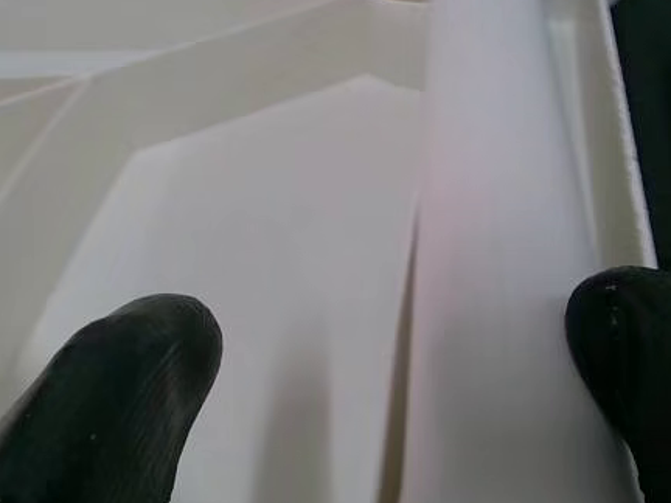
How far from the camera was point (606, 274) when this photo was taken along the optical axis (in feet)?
0.32

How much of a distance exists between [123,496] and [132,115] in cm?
17.0

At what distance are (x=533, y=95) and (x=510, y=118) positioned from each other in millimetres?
11

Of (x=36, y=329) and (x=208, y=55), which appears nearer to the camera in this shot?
(x=36, y=329)

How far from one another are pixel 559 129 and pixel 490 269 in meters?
0.04

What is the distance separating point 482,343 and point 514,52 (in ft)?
0.26

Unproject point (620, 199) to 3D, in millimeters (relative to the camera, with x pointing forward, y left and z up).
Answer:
(144, -66, 12)

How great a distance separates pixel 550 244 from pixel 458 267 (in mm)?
17

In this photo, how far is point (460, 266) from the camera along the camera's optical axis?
115 millimetres

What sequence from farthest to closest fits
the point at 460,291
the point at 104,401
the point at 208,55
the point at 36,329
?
the point at 208,55
the point at 36,329
the point at 460,291
the point at 104,401

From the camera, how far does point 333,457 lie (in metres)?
0.13

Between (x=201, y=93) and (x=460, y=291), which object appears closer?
(x=460, y=291)

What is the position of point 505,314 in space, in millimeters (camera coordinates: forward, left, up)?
(106, -29, -11)

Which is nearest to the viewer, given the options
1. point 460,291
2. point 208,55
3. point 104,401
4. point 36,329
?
point 104,401

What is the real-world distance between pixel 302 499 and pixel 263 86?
148 mm

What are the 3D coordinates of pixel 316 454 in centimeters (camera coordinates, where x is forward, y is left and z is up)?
(13.2, 0.4, -4.3)

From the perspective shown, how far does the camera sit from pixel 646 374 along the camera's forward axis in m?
0.08

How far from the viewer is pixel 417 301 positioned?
0.11 metres

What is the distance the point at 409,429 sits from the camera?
0.10 m

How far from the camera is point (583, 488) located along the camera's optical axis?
0.274ft

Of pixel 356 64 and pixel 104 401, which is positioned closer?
pixel 104 401

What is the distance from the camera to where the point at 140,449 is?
71mm

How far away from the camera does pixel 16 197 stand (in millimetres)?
181
